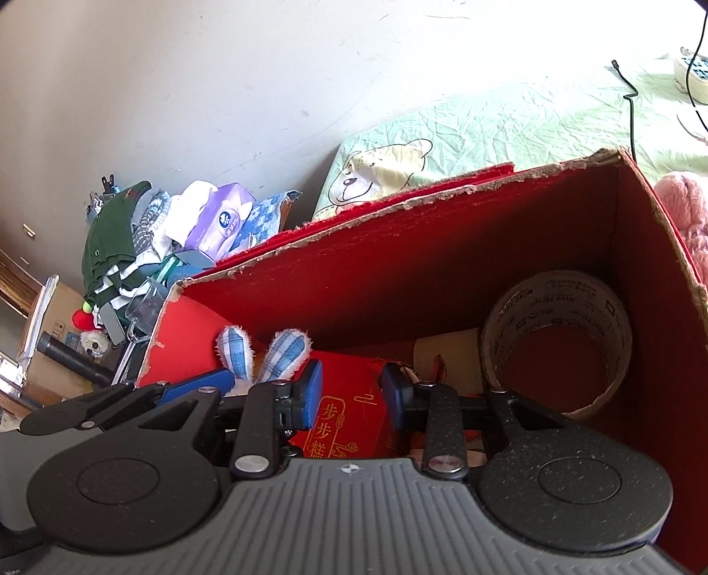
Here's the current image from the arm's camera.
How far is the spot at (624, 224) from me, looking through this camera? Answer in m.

0.104 m

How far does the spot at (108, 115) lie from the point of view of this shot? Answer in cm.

49.3 cm

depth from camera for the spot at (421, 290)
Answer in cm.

18.0 cm

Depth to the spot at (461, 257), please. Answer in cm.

15.5 cm

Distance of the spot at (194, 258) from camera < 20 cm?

no

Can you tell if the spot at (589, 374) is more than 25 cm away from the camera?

no

